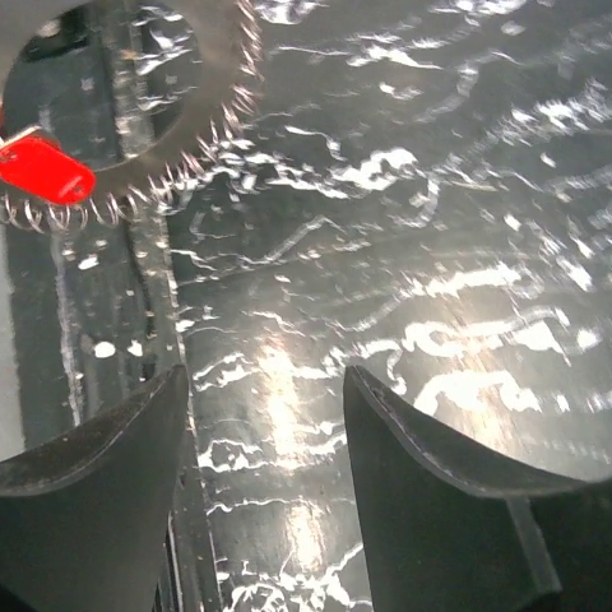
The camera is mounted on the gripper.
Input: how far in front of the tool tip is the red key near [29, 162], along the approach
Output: 82mm in the pointing direction.
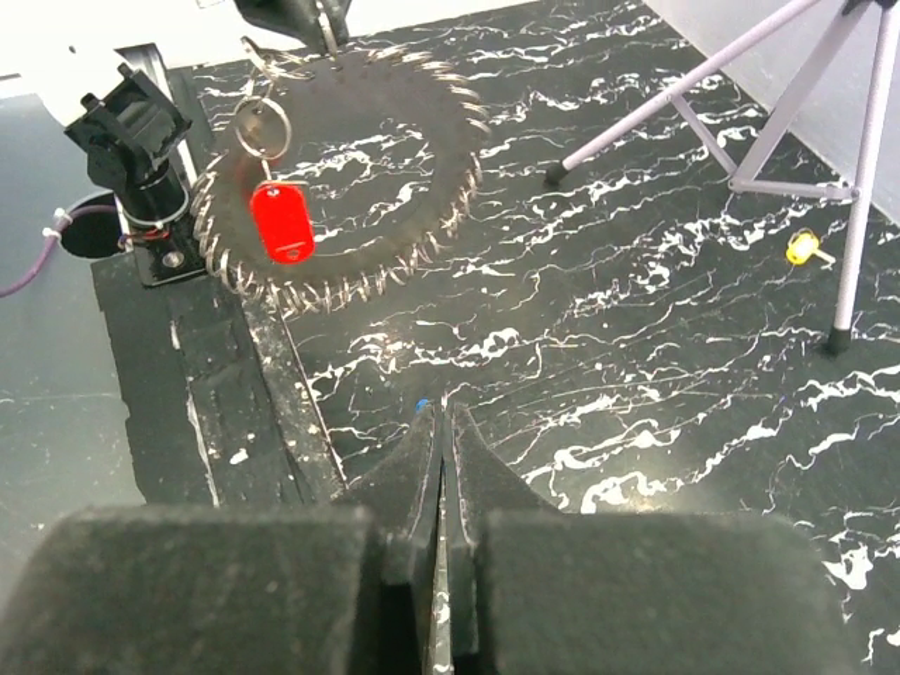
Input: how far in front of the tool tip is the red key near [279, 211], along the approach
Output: 107mm in the pointing direction.
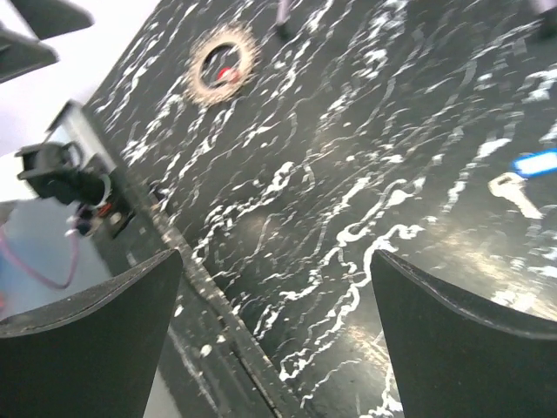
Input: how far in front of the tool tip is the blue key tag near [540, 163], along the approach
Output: 173mm in the pointing direction.
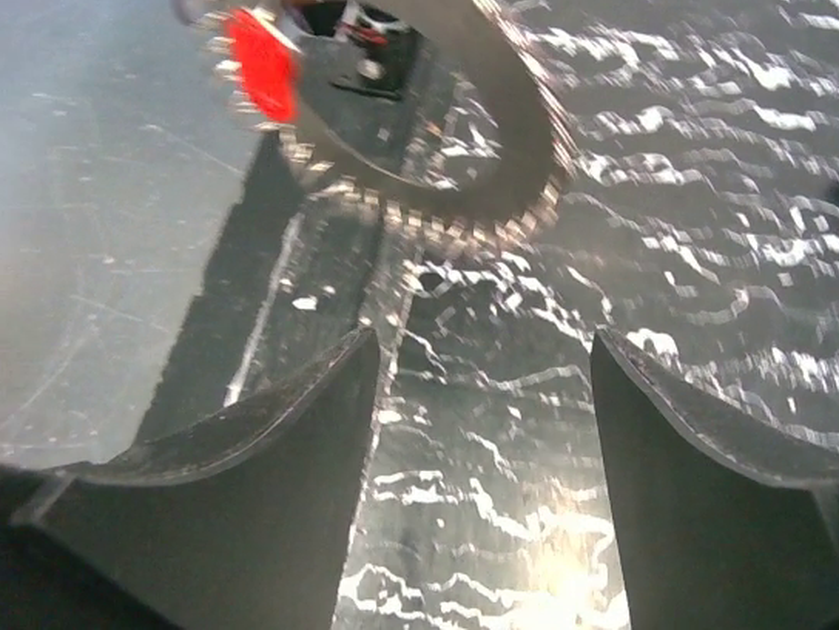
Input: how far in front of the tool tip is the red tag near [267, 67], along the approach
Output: 91mm in the pointing direction.
